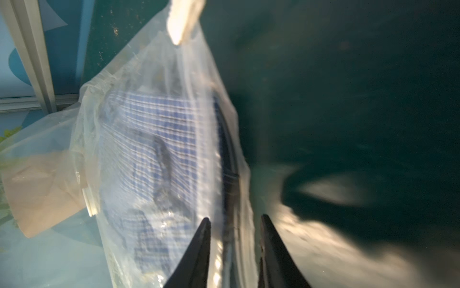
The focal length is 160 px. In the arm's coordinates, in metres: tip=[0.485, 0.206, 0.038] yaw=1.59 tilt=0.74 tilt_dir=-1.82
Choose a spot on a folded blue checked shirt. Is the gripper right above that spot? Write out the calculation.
Folded blue checked shirt: at (159, 125)
Spot straight below the gripper: (257, 212)
Error right in the image ≈ -0.066 m
Error up in the image ≈ 0.051 m
Image right, in the arm's axes = (cos(yaw), sin(yaw)) = (cos(1.59), sin(1.59)) = (-0.019, 1.000)
Image up, in the arm's axes = (-sin(yaw), cos(yaw)) = (-1.000, -0.019)
Move = error right × image right + error up × image up = -0.066 × (-0.019, 1.000) + 0.051 × (-1.000, -0.019) = (-0.050, -0.067) m
Target = tip + move = (0.485, 0.206) + (-0.050, -0.067) = (0.435, 0.139) m
Distance to move = √((-0.050)² + (-0.067)²) = 0.084 m
Lined up (within 0.02 m)? 0.084 ≥ 0.02, so no
